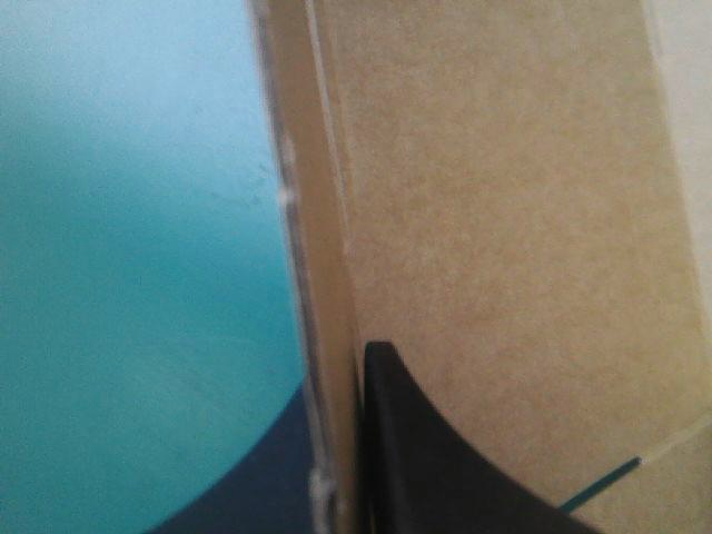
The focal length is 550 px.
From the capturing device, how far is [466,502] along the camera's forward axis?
0.207 feet

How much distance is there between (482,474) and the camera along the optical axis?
0.231 ft

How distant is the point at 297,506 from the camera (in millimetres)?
63

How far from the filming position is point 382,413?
8.7 cm

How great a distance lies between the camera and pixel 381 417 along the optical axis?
3.42 inches
